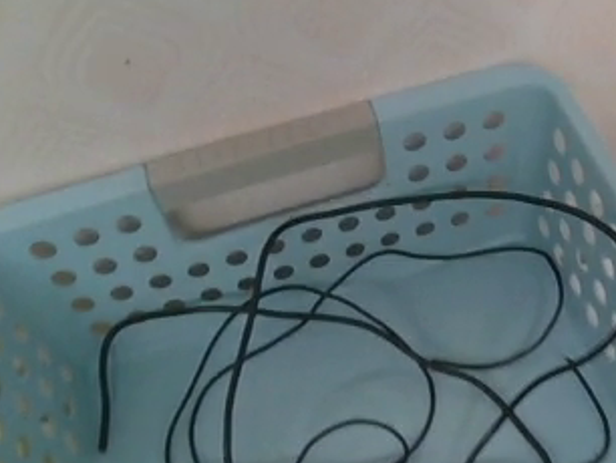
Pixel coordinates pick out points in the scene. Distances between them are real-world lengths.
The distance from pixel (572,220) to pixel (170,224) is 14.0 centimetres.
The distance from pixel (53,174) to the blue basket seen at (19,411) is 7.8 centimetres.
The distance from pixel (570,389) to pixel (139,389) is 16.5 centimetres.
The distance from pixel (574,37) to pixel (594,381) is 12.4 centimetres.
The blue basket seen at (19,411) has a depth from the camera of 25.3 centimetres.
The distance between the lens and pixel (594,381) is 28.0 centimetres.
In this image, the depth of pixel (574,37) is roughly 27.8 centimetres.
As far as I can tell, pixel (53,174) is 27.7 centimetres from the camera.
